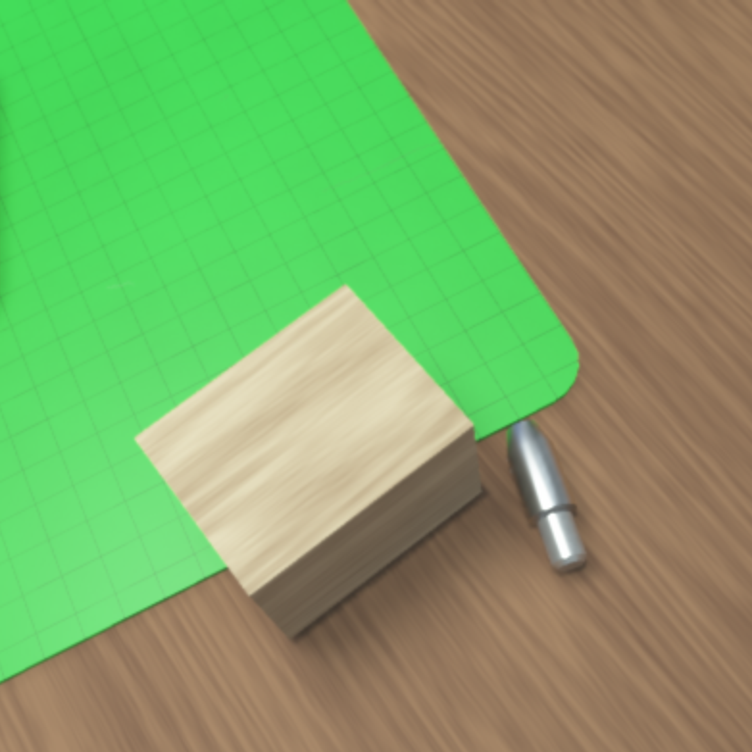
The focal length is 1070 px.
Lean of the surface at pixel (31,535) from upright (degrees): 90
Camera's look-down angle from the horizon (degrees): 62
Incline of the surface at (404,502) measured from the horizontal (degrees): 90
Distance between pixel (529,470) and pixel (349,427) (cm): 5
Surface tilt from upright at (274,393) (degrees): 90
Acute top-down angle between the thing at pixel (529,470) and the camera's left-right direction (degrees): 75
